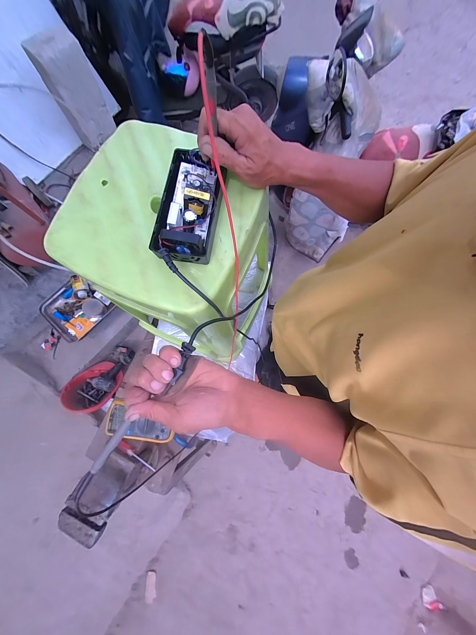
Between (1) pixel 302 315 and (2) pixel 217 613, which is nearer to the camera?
(1) pixel 302 315

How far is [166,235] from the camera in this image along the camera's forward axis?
25.9 centimetres

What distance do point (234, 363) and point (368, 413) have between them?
1.705 feet

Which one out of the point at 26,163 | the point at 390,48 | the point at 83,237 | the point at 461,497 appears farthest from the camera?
the point at 26,163

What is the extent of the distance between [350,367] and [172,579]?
1.655 metres

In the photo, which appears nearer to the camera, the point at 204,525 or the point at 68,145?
the point at 68,145

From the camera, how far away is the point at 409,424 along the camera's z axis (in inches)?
7.77

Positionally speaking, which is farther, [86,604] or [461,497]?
[86,604]

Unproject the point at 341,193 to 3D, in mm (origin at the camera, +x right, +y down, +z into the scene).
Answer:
(169, -203, 353)

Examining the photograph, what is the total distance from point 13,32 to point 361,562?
287.3 cm

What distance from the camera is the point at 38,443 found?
0.999 metres

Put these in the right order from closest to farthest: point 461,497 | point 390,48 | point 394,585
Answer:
1. point 461,497
2. point 390,48
3. point 394,585

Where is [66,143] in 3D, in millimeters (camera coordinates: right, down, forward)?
(-861, -873, 1087)

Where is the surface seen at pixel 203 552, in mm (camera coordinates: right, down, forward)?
(-187, 1274, 1177)

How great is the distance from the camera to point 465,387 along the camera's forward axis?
0.157 meters

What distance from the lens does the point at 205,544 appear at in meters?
1.187

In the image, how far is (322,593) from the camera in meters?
1.131

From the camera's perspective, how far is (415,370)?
7.51 inches

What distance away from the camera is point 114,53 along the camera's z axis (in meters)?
1.148

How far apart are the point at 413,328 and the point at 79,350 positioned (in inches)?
53.15

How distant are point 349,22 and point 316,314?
1202mm

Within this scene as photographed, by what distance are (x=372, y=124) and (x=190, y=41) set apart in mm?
1081

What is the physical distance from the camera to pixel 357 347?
24.5cm
